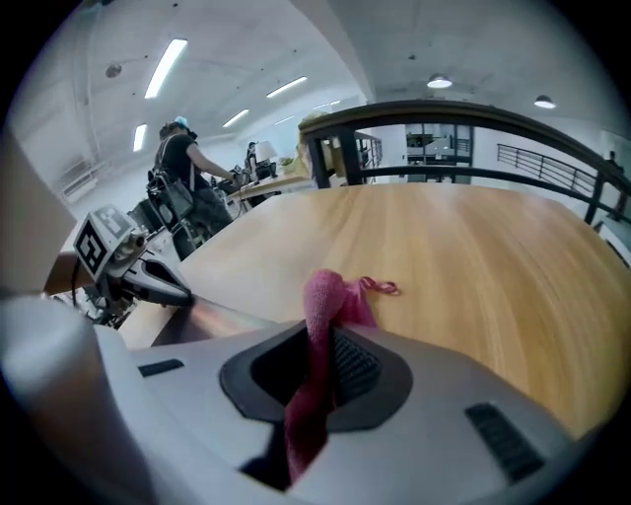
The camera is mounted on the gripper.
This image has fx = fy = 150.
Prompt: is the spot at column 215, row 124 behind the spot at column 321, row 136 depth-wise
Response: Yes

Prompt: Where in the image do you see the cloth, and how far from the camera (in cm)?
Response: column 320, row 325, 9.3cm

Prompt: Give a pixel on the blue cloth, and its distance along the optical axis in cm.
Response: No blue cloth in view, so I can't say.

Prompt: What's the z-distance of the spot at column 342, row 146 from the camera (cm)?
Response: 49.3cm

